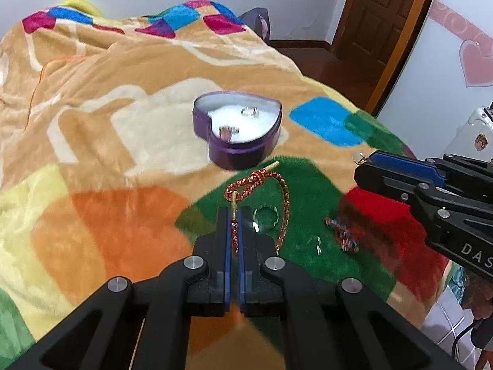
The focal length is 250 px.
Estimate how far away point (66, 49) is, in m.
0.432
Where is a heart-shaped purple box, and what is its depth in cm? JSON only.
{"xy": [229, 155], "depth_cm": 23.2}
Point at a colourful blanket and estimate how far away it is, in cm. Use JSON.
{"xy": [102, 182], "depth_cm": 18.9}
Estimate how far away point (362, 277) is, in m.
0.169
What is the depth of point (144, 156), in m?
0.245
